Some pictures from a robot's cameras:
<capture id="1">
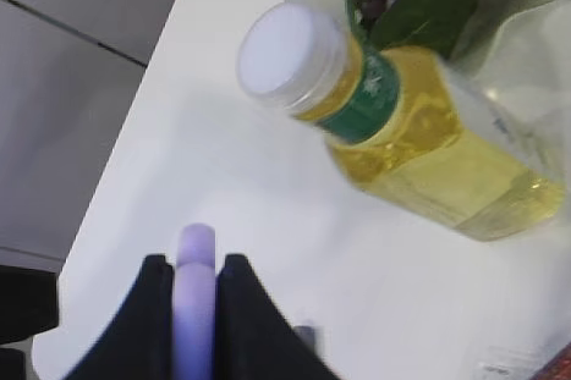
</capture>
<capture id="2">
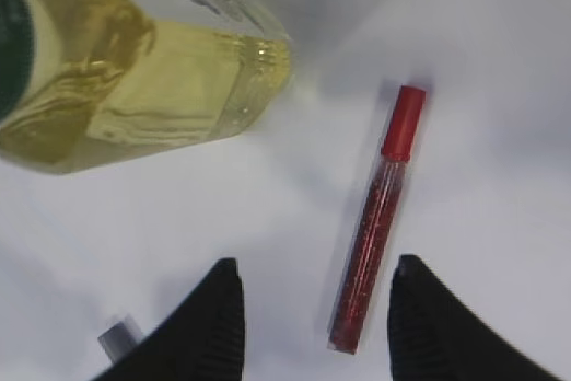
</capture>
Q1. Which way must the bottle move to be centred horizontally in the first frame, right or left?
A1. left

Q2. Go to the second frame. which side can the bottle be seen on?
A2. left

